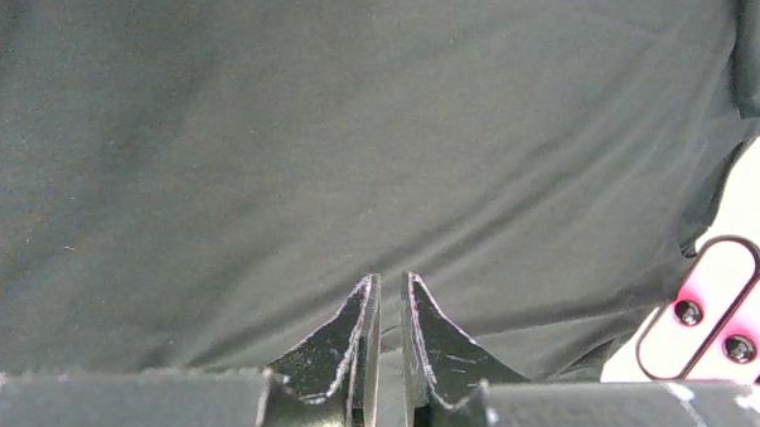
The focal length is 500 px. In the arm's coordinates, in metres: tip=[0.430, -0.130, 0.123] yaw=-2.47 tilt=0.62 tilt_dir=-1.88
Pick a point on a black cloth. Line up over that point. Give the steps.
Black cloth: at (245, 116)
Going straight down, the gripper lands at: (270, 157)
Error right in the image ≈ -0.008 m
Error up in the image ≈ 0.022 m
Image right, in the arm's axes = (cos(yaw), sin(yaw)) = (cos(-2.47), sin(-2.47)) = (-0.783, -0.622)
Image up, in the arm's axes = (-sin(yaw), cos(yaw)) = (0.622, -0.783)
Move = error right × image right + error up × image up = -0.008 × (-0.783, -0.622) + 0.022 × (0.622, -0.783) = (0.020, -0.012) m
Goal = tip + move = (0.430, -0.130) + (0.020, -0.012) = (0.450, -0.142) m
Distance to move = √(0.020² + (-0.012)²) = 0.023 m
Lined up already (within 0.02 m)? 0.023 ≥ 0.02, so no
